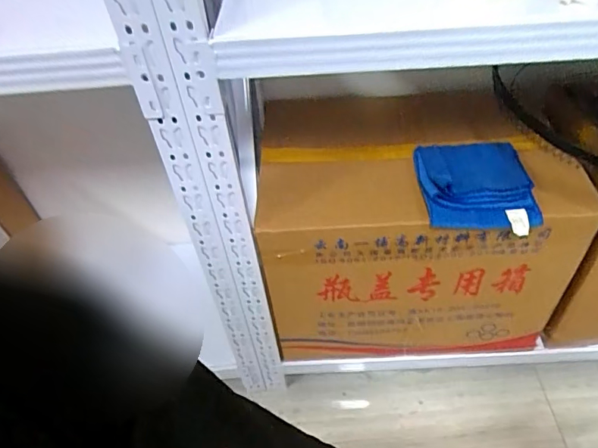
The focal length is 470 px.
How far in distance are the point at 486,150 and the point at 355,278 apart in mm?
331

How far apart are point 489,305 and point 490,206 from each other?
0.270 m

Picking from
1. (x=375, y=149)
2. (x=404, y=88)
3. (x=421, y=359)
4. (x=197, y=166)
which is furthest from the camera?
(x=421, y=359)

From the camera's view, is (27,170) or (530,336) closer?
(530,336)

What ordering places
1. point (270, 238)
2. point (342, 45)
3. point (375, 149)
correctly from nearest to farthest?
point (342, 45), point (270, 238), point (375, 149)

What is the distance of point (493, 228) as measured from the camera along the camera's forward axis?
74.6 centimetres

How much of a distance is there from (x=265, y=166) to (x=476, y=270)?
1.444 ft

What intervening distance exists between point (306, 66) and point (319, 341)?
0.685 meters

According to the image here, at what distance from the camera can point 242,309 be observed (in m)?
0.964

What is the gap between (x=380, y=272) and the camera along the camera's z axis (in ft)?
2.802

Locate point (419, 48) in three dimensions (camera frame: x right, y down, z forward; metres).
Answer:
(0.142, -0.206, 0.541)

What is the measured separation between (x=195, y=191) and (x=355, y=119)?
1.425 ft

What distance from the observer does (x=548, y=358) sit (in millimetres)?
1106

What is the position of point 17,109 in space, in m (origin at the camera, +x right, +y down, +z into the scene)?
(-0.690, -0.282, 1.172)

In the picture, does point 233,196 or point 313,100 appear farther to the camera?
point 313,100

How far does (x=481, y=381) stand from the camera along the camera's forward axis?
3.874 ft

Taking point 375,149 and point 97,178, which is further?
point 97,178

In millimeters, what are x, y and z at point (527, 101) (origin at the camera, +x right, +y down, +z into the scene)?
(455, -245, 908)

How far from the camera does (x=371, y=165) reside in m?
0.880

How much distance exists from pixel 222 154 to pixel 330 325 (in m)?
0.475

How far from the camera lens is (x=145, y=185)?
4.170 ft

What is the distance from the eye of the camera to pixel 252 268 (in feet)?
2.796

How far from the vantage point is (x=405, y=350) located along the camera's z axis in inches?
42.91
